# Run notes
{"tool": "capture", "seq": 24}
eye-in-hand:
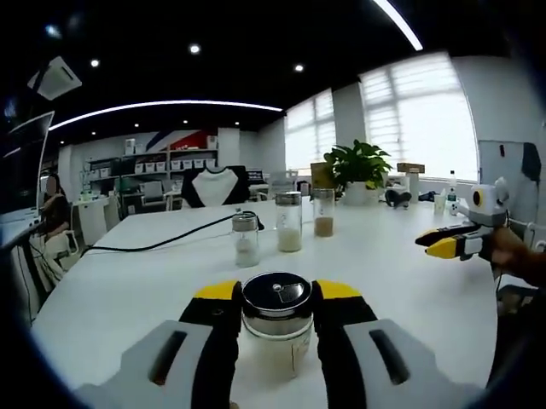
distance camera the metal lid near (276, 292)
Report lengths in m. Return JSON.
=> {"answer_m": 0.10}
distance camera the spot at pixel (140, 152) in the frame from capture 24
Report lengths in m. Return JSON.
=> {"answer_m": 3.67}
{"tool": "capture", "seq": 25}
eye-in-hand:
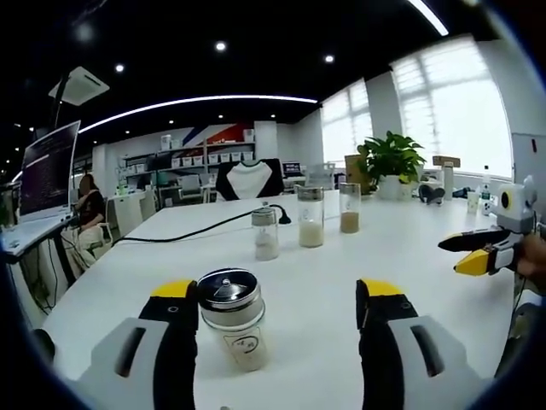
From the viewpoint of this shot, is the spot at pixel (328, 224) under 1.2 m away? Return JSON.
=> {"answer": true}
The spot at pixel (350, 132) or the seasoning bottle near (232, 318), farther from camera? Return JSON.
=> {"answer": "spot at pixel (350, 132)"}
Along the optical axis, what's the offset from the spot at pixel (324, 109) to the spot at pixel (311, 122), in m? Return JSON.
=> {"answer_m": 0.68}
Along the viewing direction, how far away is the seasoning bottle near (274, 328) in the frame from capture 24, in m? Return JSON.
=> {"answer_m": 0.09}
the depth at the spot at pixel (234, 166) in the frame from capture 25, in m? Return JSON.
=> {"answer_m": 1.25}
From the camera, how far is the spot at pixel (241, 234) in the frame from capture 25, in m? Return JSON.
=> {"answer_m": 0.47}
